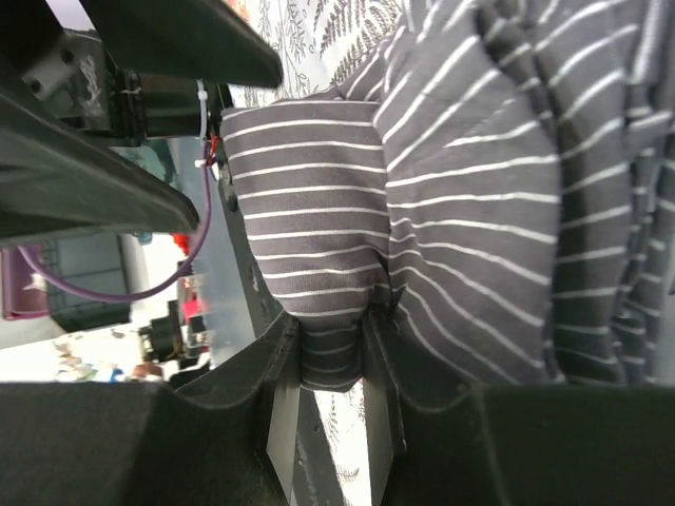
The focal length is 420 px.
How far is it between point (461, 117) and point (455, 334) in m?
0.048

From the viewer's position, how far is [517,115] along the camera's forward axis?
0.077 metres

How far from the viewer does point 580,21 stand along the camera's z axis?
0.074 meters

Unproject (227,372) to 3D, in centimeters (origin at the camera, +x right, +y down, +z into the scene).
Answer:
(-2.2, 2.3, 8.3)

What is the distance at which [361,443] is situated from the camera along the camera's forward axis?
0.206m

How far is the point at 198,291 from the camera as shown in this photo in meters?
0.747

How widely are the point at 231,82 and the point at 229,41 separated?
0.054 ft

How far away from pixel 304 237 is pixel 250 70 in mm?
75

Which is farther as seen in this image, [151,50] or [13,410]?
[151,50]

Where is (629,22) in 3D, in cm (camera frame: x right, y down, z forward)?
(4.9, -4.0, 6.9)

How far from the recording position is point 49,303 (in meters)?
1.855

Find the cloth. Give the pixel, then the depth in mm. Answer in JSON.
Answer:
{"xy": [335, 335], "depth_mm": 126}

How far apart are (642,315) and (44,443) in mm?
94

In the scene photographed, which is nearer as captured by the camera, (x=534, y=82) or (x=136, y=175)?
(x=534, y=82)

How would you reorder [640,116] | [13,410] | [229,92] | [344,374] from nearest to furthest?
[13,410] → [640,116] → [344,374] → [229,92]

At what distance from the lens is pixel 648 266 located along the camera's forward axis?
7.7 centimetres

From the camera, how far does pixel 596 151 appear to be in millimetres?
76

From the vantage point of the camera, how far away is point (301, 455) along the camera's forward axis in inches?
12.07
